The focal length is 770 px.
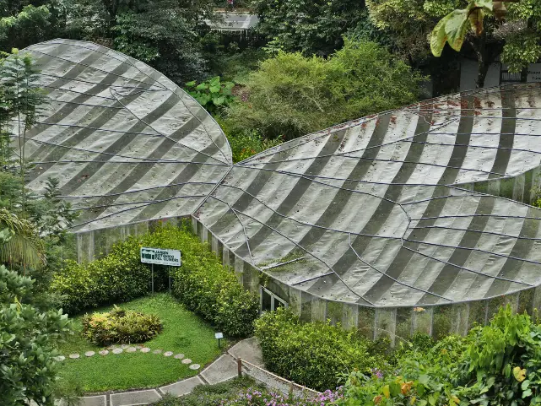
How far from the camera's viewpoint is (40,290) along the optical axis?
15.9 m

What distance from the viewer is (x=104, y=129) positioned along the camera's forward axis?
88.8ft

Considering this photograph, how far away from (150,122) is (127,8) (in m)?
11.3

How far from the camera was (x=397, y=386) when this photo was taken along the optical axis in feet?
32.3

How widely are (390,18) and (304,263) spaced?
1512 centimetres

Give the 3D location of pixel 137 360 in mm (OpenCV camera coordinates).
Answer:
(-3579, 4237, 20605)

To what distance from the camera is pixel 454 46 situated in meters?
6.70

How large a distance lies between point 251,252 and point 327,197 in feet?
9.91

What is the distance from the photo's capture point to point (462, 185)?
22732 millimetres

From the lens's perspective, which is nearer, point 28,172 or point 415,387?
point 415,387

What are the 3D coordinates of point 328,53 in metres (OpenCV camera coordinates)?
(2.87, -7.37, 37.75)

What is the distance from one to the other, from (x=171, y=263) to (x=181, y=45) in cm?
1682

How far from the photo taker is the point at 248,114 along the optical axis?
102ft

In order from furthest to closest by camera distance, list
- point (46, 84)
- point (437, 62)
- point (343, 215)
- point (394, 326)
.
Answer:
point (437, 62)
point (46, 84)
point (343, 215)
point (394, 326)

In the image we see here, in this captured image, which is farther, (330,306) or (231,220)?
(231,220)

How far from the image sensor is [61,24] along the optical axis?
3853 centimetres

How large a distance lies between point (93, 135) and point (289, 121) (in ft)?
25.9

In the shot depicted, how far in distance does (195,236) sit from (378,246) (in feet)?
21.3

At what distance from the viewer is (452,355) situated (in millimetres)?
15217

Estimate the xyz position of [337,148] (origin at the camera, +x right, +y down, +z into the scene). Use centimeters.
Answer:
(217, -176, 2493)

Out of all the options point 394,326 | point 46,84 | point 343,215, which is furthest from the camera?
point 46,84

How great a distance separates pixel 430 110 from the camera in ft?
88.3

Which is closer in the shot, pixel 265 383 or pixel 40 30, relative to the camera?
pixel 265 383
